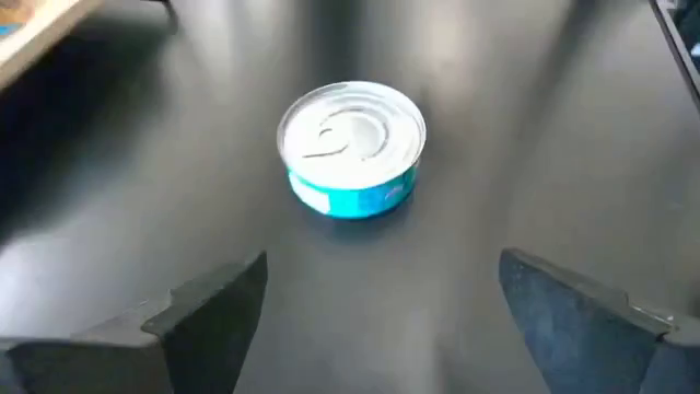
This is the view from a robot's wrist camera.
Along the approach axis, how far is the tin at 346,189 ahead of the jaws?
(A) 3 centimeters
(B) 8 centimeters
(C) 4 centimeters
(D) 1 centimeter

B

You're trying to reach the tin at 346,189. Move left or right?
(A) right
(B) left

B

